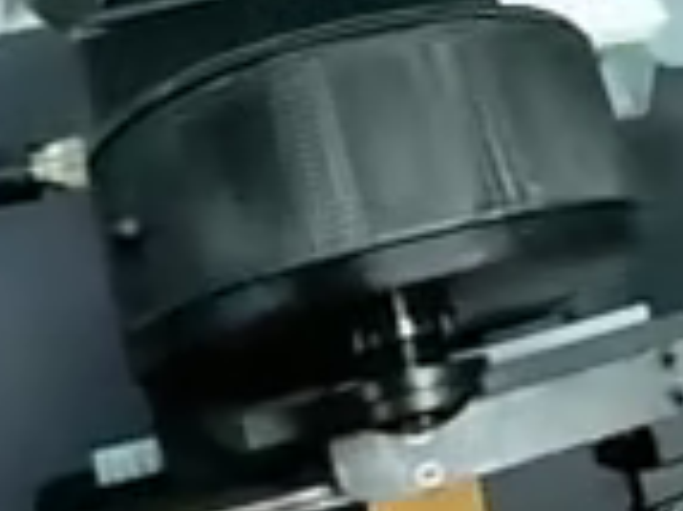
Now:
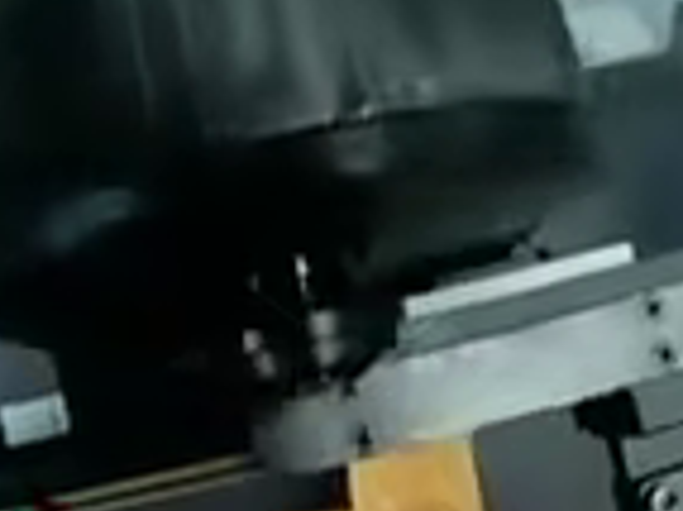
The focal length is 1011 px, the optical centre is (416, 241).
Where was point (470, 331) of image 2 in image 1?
[520, 380]
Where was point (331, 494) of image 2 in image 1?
out of view
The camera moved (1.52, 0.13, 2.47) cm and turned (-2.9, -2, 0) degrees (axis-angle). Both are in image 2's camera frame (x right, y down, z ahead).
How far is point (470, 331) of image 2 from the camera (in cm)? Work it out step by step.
Same point in image 1: (520, 380)
Lens distortion: small
Without the rotation = (520, 380) rotated by (2.9, 2, 0) degrees = (555, 329)
Disparity in x = 555 − 470 = 85 px
Pixels from centre = 555 − 416 = 139 px
Depth = (focal length × move right − pixels from centre × move ahead) / disparity = (1011 × 1.52 − 139 × 2.47) / 85 = (1536.72 − 343.33) / 85 = 1193.39 / 85 = 14.0 cm
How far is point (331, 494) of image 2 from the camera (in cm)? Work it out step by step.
Same point in image 1: out of view, so can't triangulate
Depth by eye ≈ 36.8 cm
